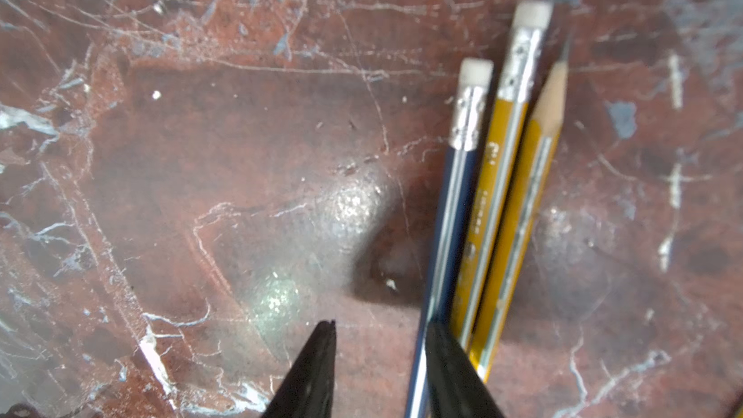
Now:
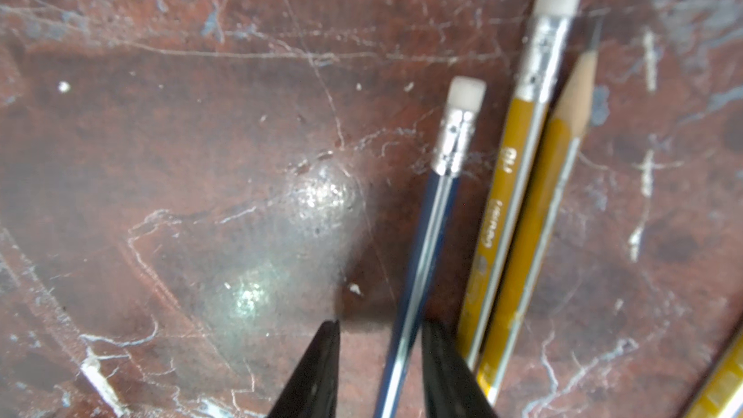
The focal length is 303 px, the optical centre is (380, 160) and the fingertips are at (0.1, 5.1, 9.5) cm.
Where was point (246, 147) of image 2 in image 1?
[302, 149]
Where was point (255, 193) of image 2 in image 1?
[307, 191]
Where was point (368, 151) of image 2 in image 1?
[410, 156]
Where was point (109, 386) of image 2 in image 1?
[162, 364]
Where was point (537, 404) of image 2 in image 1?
[565, 413]
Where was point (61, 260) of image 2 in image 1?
[135, 243]
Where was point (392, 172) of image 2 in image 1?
[431, 176]
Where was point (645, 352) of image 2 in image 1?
[678, 366]
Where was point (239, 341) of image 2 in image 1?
[281, 327]
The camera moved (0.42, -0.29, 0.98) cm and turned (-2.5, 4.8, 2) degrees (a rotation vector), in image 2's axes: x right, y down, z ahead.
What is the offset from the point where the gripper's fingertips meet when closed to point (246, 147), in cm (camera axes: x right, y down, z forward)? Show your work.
Same point in image 1: (302, 149)
Lens distortion: small
With the camera's turn undone = (302, 149) rotated by (2.5, -4.8, -2) degrees = (273, 139)
Shift in x = 273 - 246 = 27 px
Pixels from centre = 273 - 380 = -107 px
Depth = (focal length * move right - pixels from centre * move ahead) / shift = (303 * 0.42 - (-107) * 0.98) / 27 = (127.26 - (-104.86)) / 27 = 232.12 / 27 = 8.6 cm
Right of the camera = (x - centre x) * depth / focal length = (246 - 380) * 8.6 / 303 = -3.8 cm
Down from the camera = (y - centre y) * depth / focal length = (147 - 160) * 8.6 / 303 = -0.4 cm
Offset = (right, down, depth) - fingertips = (-3.8, -0.4, 8.6) - (0.1, 5.1, 9.5) = (-3.9, -5.5, -0.9) cm
Would the fingertips close on that exact spot? no
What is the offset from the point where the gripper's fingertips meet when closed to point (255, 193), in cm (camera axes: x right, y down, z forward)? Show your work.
Same point in image 1: (307, 191)
Lens distortion: small
With the camera's turn undone = (307, 191) rotated by (2.5, -4.8, -2) degrees = (281, 181)
Shift in x = 281 - 255 = 26 px
Pixels from centre = 281 - 380 = -99 px
Depth = (focal length * move right - pixels from centre * move ahead) / shift = (303 * 0.42 - (-99) * 0.98) / 26 = (127.26 - (-97.02)) / 26 = 224.28 / 26 = 8.6 cm
Right of the camera = (x - centre x) * depth / focal length = (255 - 380) * 8.6 / 303 = -3.5 cm
Down from the camera = (y - centre y) * depth / focal length = (193 - 160) * 8.6 / 303 = 0.9 cm
Offset = (right, down, depth) - fingertips = (-3.5, 0.9, 8.6) - (0.1, 5.1, 9.5) = (-3.6, -4.2, -0.9) cm
Would the fingertips close on that exact spot? no
